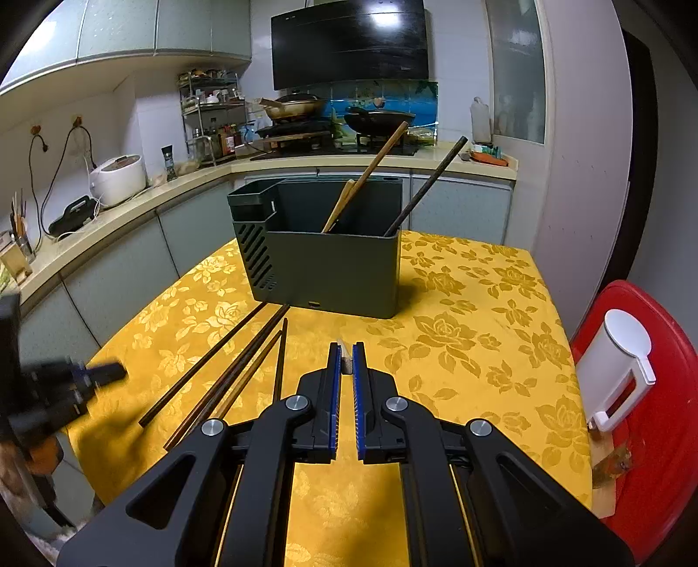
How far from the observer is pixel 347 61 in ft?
3.31

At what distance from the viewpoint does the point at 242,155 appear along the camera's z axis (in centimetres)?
128.4

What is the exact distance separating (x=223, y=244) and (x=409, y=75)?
1.22m

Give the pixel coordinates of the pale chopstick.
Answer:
(346, 362)

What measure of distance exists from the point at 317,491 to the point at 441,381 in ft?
0.53

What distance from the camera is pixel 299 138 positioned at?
3.553 ft

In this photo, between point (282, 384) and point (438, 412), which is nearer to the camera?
point (438, 412)

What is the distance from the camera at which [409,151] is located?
100.1 cm

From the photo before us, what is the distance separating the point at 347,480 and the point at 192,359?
0.768ft

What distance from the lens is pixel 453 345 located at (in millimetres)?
293

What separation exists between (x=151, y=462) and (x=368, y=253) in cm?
32.6

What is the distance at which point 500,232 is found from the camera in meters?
0.89

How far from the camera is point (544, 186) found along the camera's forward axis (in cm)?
53.4

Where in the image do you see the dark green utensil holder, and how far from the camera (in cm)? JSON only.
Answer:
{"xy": [324, 266], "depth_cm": 31.7}

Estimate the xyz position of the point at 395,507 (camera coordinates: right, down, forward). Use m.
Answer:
(0.038, 0.171, 0.153)

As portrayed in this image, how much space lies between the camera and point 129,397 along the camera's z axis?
230mm

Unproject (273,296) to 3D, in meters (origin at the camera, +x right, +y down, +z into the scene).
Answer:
(-0.104, 0.015, 0.373)

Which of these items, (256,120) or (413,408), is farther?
(256,120)

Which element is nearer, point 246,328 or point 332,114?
point 246,328
